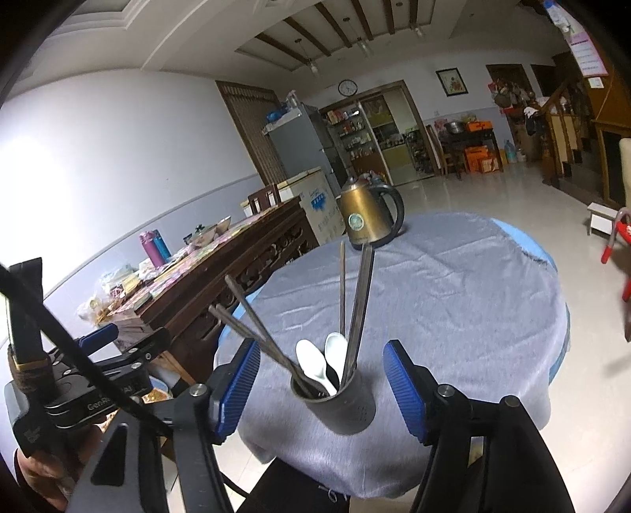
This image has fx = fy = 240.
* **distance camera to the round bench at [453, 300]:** 0.399 meters
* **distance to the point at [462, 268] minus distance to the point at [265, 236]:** -0.486 meters
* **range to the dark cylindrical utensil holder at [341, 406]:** 0.234 meters
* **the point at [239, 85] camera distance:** 2.464 meters
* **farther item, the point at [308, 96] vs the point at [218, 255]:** the point at [308, 96]
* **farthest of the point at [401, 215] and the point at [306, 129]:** the point at [306, 129]
